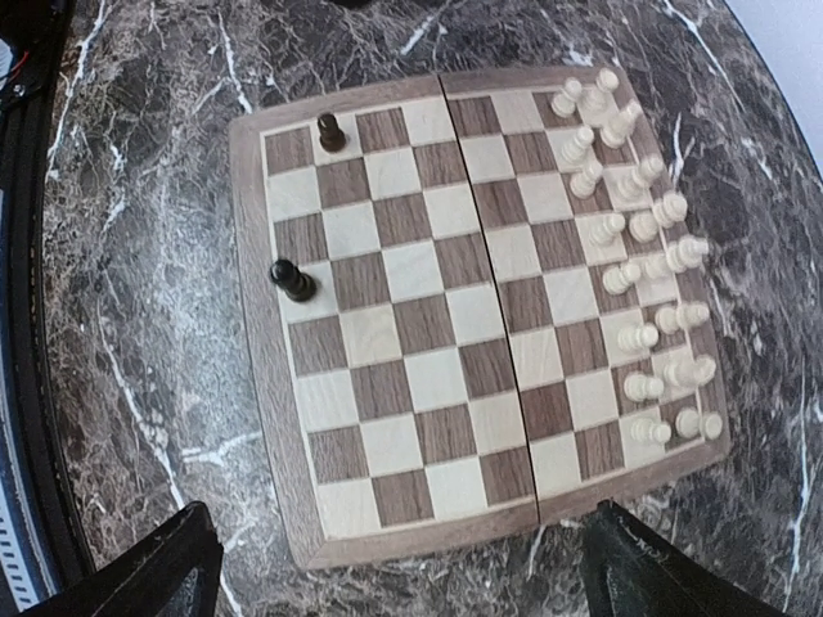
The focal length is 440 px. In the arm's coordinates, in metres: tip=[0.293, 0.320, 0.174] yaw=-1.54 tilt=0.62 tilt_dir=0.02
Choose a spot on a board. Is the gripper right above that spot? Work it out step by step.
Board: pixel (444, 404)
Where the gripper would land: (400, 449)
Gap right in the picture ≈ 0.024 m
Gap up in the picture ≈ 0.024 m
Picture right, in the arm's axes = (cos(yaw), sin(yaw)) = (cos(-1.54), sin(-1.54)) = (0.031, -1.000)
Picture up, in the arm's axes = (-sin(yaw), cos(yaw)) = (1.000, 0.031)
Move = gap right · picture right + gap up · picture up = 0.024 · (0.031, -1.000) + 0.024 · (1.000, 0.031) = (0.025, -0.023) m
New position = tip + move = (0.293, 0.320) + (0.025, -0.023) = (0.318, 0.297) m
Distance to move = √(0.025² + (-0.023)²) = 0.034 m
Lined up (within 0.02 m)? 0.034 ≥ 0.02, so no
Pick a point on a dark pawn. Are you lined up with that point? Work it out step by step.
Dark pawn: pixel (332, 138)
Where the gripper would land: (400, 449)
Gap right in the picture ≈ -0.039 m
Gap up in the picture ≈ 0.176 m
Picture right, in the arm's axes = (cos(yaw), sin(yaw)) = (cos(-1.54), sin(-1.54)) = (0.031, -1.000)
Picture up, in the arm's axes = (-sin(yaw), cos(yaw)) = (1.000, 0.031)
Move = gap right · picture right + gap up · picture up = -0.039 · (0.031, -1.000) + 0.176 · (1.000, 0.031) = (0.175, 0.044) m
New position = tip + move = (0.293, 0.320) + (0.175, 0.044) = (0.468, 0.364) m
Distance to move = √(0.175² + 0.044²) = 0.180 m
Lined up (within 0.02 m)? 0.180 ≥ 0.02, so no
